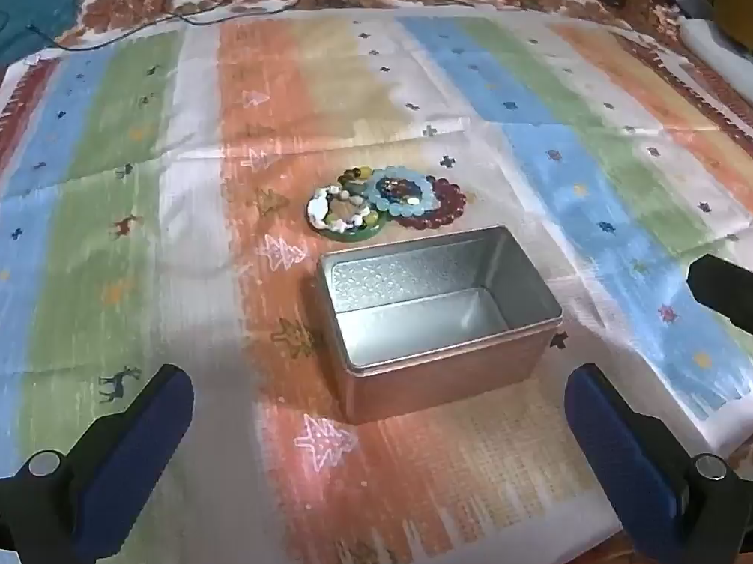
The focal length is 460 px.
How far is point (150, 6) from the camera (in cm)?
74.9
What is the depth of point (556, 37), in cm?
81.6
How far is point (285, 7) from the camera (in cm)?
76.7
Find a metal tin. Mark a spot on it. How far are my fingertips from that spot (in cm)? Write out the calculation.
Where the fingertips would meet: pixel (378, 362), depth ≈ 13.1 cm
Metal tin: pixel (430, 321), depth ≈ 34.3 cm
Forward = object depth − fingertip depth = 34.3 − 13.1 = 21.2 cm
Right of the fingertips ≈ 3.9 cm
Down from the fingertips ≈ 2.5 cm
Straight-line distance = √(forward² + right² + down²) = √(21.2² + 3.9² + 2.5²) = 21.7 cm
